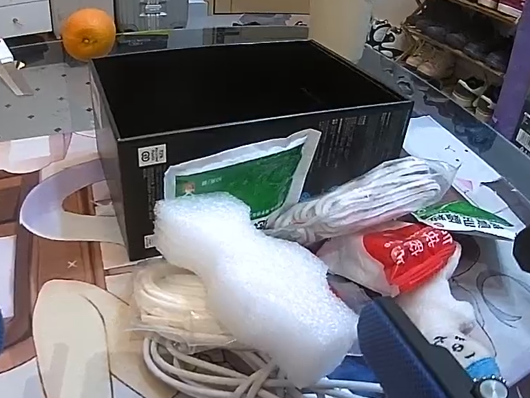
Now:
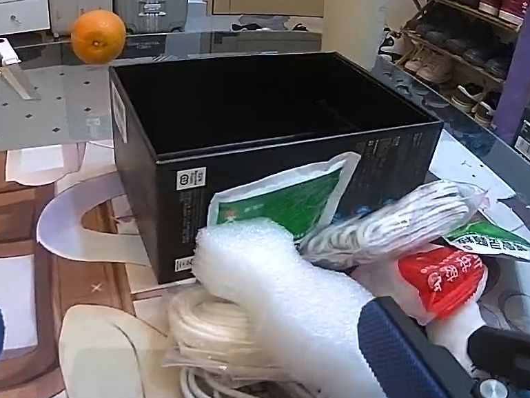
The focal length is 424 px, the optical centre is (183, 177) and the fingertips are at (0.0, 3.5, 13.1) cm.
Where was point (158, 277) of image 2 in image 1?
[129, 254]
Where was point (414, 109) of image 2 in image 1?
[385, 90]
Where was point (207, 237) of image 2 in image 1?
[164, 209]
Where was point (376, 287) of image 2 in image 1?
[343, 265]
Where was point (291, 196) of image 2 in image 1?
[251, 172]
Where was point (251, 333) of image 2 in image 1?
[207, 301]
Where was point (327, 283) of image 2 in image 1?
[277, 250]
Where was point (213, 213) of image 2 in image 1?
[170, 186]
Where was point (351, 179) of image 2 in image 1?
[315, 157]
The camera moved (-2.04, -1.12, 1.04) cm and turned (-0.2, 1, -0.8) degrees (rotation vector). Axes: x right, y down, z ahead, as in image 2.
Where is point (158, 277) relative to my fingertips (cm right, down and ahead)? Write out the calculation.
In image 1: (129, 254)
Lens distortion: small
Without the rotation = (129, 254) rotated by (0.2, -1, 0.8) degrees = (120, 252)
Disparity in x = 120 − 158 = -38 px
Pixels from centre = 120 − 183 = -63 px
Depth = (focal length × move right − pixels from centre × move ahead) ÷ disparity = (424 × (-2.04) − (-63) × 1.04) ÷ (-38) = (-864.96 − (-65.52)) ÷ (-38) = -799.44 ÷ (-38) = 21.0 cm
Right of the camera = (x − centre x) × depth ÷ focal length = (158 − 183) × 21.0 ÷ 424 = -1.2 cm
Down from the camera = (y − centre y) × depth ÷ focal length = (277 − 177) × 21.0 ÷ 424 = 5.0 cm
From the fingertips = (right, down, depth) − fingertips = (-1.2, 5.0, 21.0) − (0.0, 3.5, 13.1) = (-1.2, 1.5, 7.9) cm
Between the fingers? no
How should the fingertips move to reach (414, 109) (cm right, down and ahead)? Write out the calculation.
In image 1: (385, 90)
Lens distortion: too large to triangulate
Estimated depth ≈ 23.5 cm
Right of the camera ≈ 14.5 cm
Down from the camera ≈ -4.3 cm
From the fingertips = (right, down, depth) − fingertips = (14.5, -4.3, 23.5) − (0.0, 3.5, 13.1) = (14.5, -7.8, 10.4) cm
Between the fingers? no
